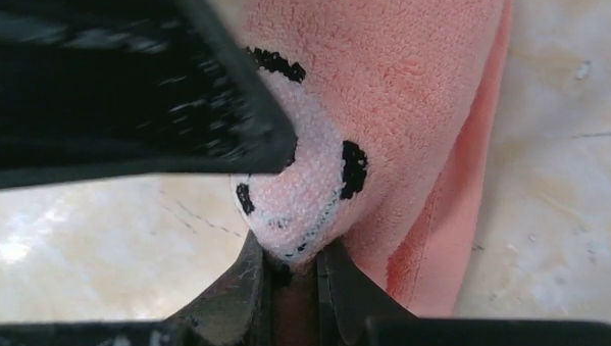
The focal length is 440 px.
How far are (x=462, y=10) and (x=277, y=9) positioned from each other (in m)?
0.047

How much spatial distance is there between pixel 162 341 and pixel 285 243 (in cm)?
7.8

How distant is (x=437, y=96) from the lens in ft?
0.374

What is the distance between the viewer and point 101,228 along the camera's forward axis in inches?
8.10

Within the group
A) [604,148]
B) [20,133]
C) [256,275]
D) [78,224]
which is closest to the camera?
[20,133]

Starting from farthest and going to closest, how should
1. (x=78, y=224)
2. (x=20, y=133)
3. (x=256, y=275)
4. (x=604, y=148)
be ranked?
(x=78, y=224) > (x=604, y=148) > (x=256, y=275) > (x=20, y=133)

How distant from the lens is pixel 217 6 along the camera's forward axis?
177mm

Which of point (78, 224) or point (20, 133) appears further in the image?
point (78, 224)

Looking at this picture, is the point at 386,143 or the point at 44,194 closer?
the point at 386,143

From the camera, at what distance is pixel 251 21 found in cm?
10.7

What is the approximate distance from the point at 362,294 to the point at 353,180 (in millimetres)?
30

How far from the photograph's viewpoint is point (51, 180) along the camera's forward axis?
7.2 cm

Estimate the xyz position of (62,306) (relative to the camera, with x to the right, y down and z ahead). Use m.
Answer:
(-0.120, 0.066, 0.219)

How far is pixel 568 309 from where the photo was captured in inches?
5.83

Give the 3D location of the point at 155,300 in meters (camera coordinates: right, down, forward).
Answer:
(-0.068, 0.058, 0.201)

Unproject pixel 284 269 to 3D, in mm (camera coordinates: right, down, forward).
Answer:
(-5, 23, 105)

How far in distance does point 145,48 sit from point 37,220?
0.615 ft

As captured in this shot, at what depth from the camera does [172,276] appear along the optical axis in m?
0.197

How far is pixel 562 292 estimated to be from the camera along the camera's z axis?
148mm

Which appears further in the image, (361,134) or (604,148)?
(604,148)

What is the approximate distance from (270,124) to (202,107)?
14 millimetres

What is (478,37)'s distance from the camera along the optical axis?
4.57 inches
